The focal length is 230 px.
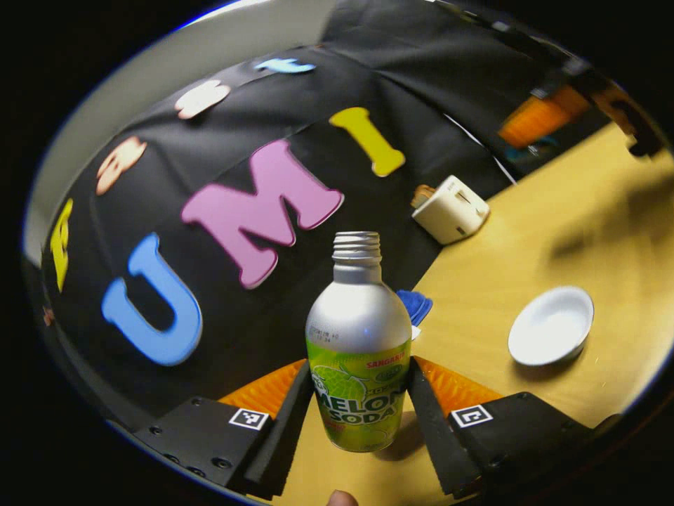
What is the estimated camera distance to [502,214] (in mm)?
447

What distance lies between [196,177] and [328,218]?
383mm

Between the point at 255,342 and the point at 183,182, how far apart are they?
0.495 m

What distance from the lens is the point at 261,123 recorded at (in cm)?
53.9

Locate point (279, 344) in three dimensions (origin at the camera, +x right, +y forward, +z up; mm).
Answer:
(-134, 459, -231)

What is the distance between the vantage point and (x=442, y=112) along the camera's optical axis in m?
0.577

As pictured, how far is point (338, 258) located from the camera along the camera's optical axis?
10.7cm

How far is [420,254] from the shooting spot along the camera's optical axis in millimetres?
570

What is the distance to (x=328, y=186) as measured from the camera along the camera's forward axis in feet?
1.763

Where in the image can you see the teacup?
[552, 327]

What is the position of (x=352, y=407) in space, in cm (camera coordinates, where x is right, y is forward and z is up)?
(0.6, 9.5, -9.5)

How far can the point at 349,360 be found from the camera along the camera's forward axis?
0.301 feet

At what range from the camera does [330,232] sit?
1.697ft

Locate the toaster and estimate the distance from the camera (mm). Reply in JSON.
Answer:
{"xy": [451, 209], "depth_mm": 499}

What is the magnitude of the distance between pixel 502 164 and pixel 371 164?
0.470 metres

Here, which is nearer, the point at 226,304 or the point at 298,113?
the point at 226,304

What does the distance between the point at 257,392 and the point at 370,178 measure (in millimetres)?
577

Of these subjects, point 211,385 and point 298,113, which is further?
point 298,113

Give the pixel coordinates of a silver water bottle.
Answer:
(359,337)
